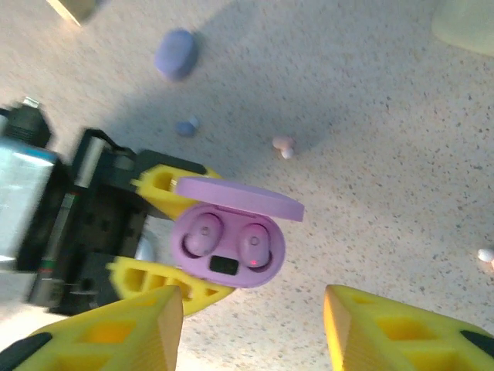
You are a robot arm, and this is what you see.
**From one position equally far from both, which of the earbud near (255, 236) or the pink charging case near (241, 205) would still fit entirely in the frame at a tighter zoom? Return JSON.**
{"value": "the earbud"}

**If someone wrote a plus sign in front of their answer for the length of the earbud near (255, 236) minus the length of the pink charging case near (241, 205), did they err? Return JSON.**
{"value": "yes"}

